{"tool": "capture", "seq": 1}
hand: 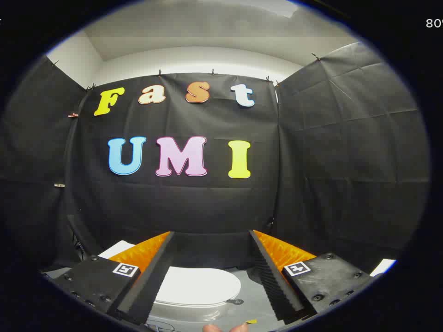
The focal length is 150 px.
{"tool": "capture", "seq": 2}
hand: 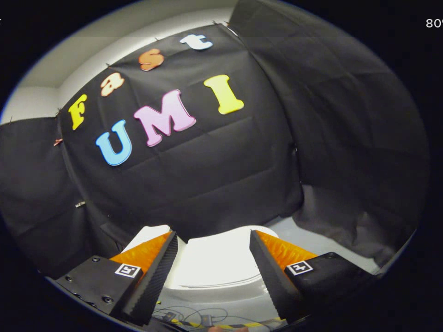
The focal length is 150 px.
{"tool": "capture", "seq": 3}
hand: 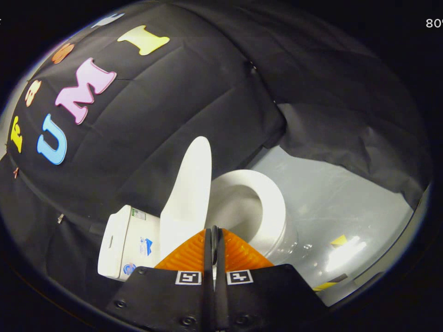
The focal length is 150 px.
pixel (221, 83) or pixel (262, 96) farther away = pixel (262, 96)
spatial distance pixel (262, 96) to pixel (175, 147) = 0.649 m
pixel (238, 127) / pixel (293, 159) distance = 0.565 m
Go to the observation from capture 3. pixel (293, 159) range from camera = 1.105 m
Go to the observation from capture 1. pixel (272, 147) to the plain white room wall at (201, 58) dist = 1.345 m
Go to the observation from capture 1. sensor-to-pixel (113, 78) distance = 1.030 m
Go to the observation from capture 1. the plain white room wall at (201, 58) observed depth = 1.188 m
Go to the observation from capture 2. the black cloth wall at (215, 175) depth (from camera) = 1.000 m
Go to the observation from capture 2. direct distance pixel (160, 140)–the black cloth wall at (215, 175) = 0.460 m
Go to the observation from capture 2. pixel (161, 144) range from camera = 0.932 m
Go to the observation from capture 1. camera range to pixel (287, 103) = 1.016 m
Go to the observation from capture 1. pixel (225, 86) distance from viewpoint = 1.154 m
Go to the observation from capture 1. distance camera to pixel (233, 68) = 1.211 m
